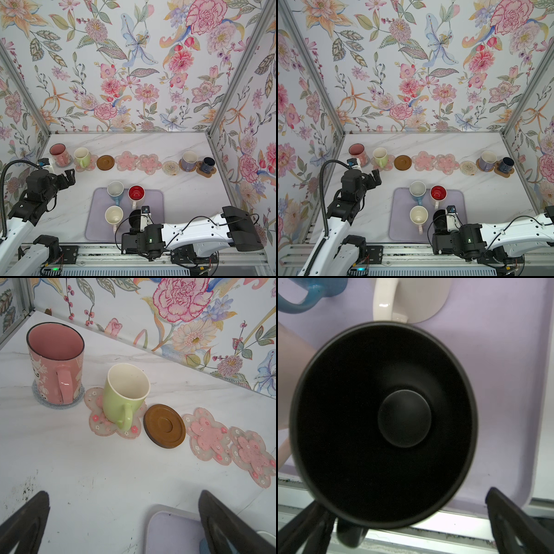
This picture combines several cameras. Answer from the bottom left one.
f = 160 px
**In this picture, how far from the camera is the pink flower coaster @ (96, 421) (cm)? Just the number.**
33.9

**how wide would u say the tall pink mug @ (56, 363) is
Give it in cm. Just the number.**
7.8

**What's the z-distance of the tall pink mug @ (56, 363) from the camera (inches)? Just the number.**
9.2

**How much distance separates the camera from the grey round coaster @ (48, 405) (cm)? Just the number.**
32.2

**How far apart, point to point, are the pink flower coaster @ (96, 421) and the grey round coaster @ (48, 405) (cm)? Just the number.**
10.2

